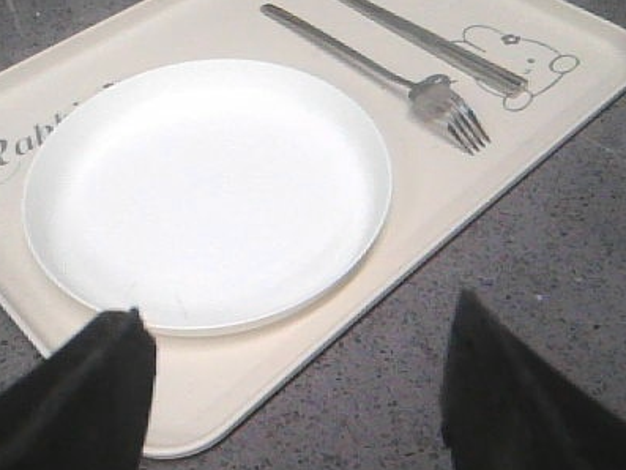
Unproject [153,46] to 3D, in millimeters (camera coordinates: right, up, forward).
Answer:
(-102, 120, 487)

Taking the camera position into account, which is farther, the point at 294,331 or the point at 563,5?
the point at 563,5

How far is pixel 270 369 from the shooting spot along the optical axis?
13.35 inches

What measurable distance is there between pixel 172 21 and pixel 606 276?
31.1 cm

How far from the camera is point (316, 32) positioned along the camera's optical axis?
491 mm

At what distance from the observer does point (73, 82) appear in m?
0.465

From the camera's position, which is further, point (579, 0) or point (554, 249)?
point (579, 0)

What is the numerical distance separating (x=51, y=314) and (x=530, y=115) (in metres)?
0.278

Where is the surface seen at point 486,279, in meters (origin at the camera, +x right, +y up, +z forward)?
(0.082, -0.021, 0.371)

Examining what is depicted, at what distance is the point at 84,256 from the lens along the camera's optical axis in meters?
0.374

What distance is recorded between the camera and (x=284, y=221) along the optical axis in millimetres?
388

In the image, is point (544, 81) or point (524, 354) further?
point (544, 81)

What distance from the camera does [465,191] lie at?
1.328 ft

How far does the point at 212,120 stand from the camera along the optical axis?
1.439ft

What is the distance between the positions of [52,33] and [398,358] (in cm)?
32.0

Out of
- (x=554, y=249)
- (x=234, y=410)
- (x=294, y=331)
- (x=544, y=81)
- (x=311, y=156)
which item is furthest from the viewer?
(x=544, y=81)

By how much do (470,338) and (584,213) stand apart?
0.305 metres

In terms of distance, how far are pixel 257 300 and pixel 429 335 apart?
0.079 metres

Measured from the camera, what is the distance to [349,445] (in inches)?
12.61

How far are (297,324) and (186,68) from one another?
17.7 cm

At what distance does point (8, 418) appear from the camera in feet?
0.275

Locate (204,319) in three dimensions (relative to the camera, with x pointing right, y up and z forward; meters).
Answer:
(-0.049, -0.038, 0.352)

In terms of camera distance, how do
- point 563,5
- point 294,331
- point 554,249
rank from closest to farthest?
point 294,331 < point 554,249 < point 563,5
